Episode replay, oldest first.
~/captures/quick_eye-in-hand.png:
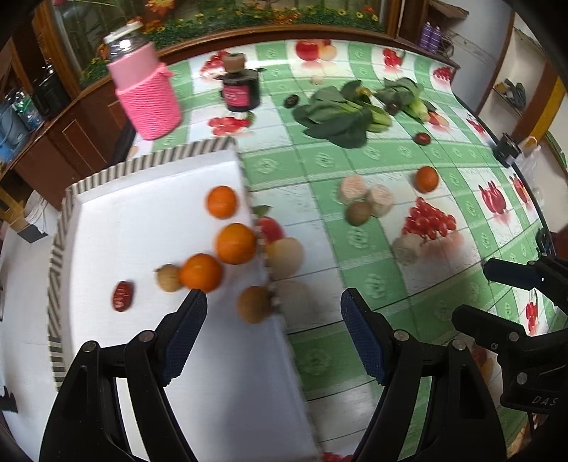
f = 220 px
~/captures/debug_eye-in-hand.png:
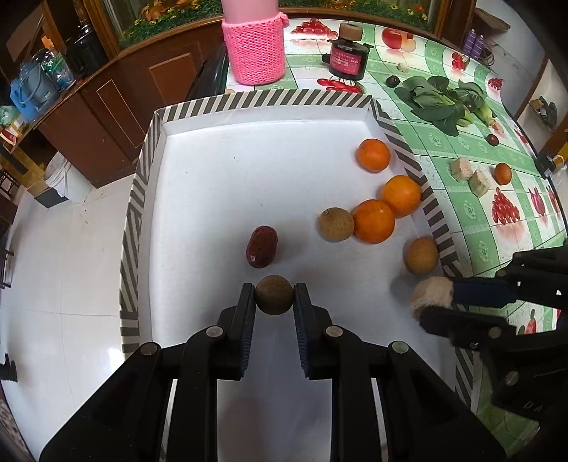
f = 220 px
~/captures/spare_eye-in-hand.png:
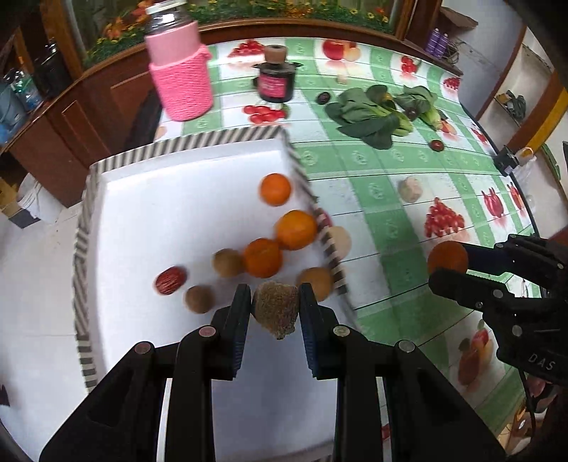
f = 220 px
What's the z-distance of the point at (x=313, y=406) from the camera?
13.9cm
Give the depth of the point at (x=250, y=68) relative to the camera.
33.2cm
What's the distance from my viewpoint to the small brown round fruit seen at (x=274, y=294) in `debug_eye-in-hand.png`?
10.8cm
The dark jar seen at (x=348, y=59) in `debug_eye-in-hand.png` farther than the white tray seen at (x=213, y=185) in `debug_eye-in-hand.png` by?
5.0cm
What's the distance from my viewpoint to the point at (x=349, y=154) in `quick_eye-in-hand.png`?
24.4cm
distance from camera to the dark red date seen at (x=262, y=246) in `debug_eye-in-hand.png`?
13.9cm
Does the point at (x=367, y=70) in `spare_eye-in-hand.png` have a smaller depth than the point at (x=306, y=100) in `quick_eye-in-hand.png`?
no
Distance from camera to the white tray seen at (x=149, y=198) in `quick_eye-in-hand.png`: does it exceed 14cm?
yes
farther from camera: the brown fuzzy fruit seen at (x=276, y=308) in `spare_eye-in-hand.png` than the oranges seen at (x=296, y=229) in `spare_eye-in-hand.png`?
no
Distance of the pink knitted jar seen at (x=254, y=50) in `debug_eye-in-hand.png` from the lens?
19.7cm
